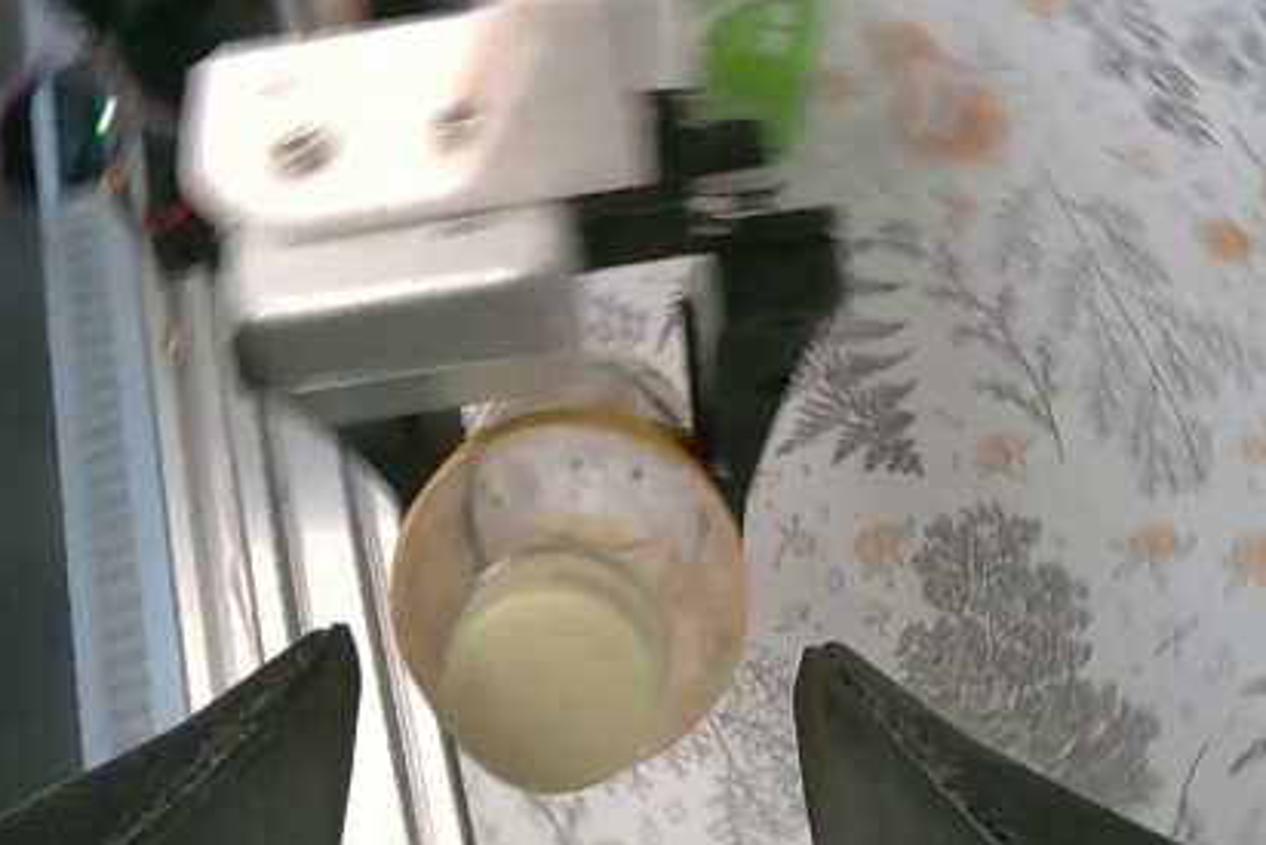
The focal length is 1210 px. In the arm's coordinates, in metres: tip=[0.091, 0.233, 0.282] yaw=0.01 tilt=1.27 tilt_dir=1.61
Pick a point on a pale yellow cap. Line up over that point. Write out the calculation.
Pale yellow cap: at (554, 680)
Where the gripper would land: (584, 688)
Offset right in the picture ≈ -0.004 m
Offset up in the picture ≈ 0.001 m
Picture right, in the arm's axes = (cos(yaw), sin(yaw)) = (cos(0.01), sin(0.01)) = (1.000, 0.010)
Picture up, in the arm's axes = (-sin(yaw), cos(yaw)) = (-0.010, 1.000)
Move = offset right × picture right + offset up × picture up = -0.004 × (1.000, 0.010) + 0.001 × (-0.010, 1.000) = (-0.004, 0.001) m
Goal = tip + move = (0.091, 0.233) + (-0.004, 0.001) = (0.087, 0.234) m
Length of the move = √((-0.004)² + 0.001²) = 0.004 m
Lined up before the move (within 0.02 m)? 0.004 < 0.02, so yes
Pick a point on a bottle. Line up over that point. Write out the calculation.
Bottle: at (566, 560)
Where the gripper would land: (584, 688)
Offset right in the picture ≈ -0.003 m
Offset up in the picture ≈ 0.018 m
Picture right, in the arm's axes = (cos(yaw), sin(yaw)) = (cos(0.01), sin(0.01)) = (1.000, 0.010)
Picture up, in the arm's axes = (-sin(yaw), cos(yaw)) = (-0.010, 1.000)
Move = offset right × picture right + offset up × picture up = -0.003 × (1.000, 0.010) + 0.018 × (-0.010, 1.000) = (-0.003, 0.018) m
Goal = tip + move = (0.091, 0.233) + (-0.003, 0.018) = (0.088, 0.251) m
Length of the move = √((-0.003)² + 0.018²) = 0.018 m
Lined up before the move (within 0.02 m)? 0.018 < 0.02, so yes
